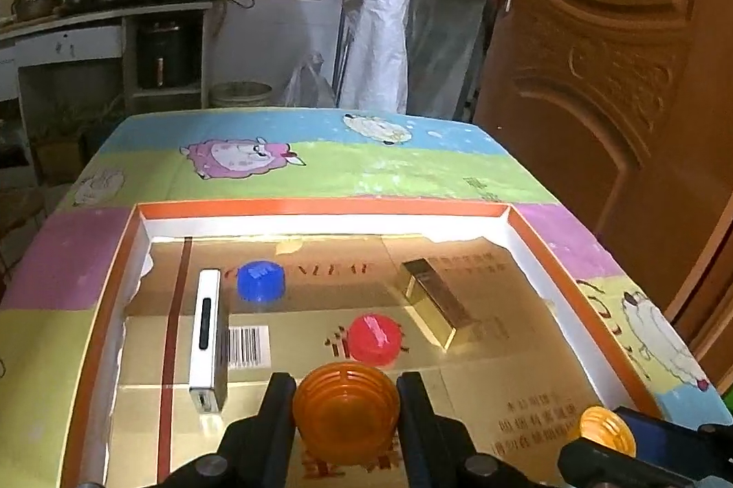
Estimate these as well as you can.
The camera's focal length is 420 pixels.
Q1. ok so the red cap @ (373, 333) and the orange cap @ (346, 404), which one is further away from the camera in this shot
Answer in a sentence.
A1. As for the red cap @ (373, 333) and the orange cap @ (346, 404), the farther away is the red cap.

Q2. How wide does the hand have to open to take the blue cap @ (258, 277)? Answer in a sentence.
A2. The width of the blue cap @ (258, 277) is 30 mm.

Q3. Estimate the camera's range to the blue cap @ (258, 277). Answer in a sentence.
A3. Relative to the camera, the blue cap @ (258, 277) sits at a depth of 252 mm.

